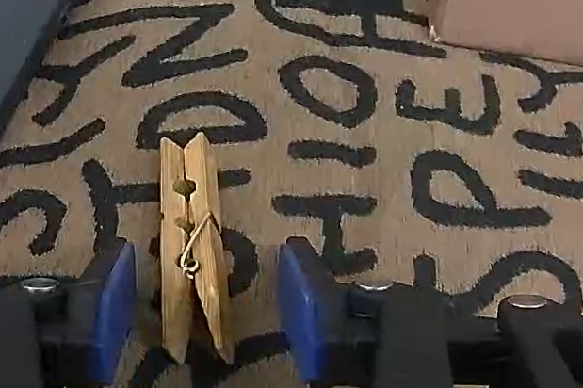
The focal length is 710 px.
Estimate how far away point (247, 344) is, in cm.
14.7
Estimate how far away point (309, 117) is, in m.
0.193
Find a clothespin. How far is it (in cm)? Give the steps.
Pixel: (193, 243)
Opposite edges: (160, 249), (223, 246)
Size in the image = √((223 − 160)² + (249 − 246)²) = 63 px
Real size ≈ 1.4 cm
Depth = focal length × real size / size in the image = 710 × 1.4 / 63 = 15.8 cm
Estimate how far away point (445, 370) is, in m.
0.072
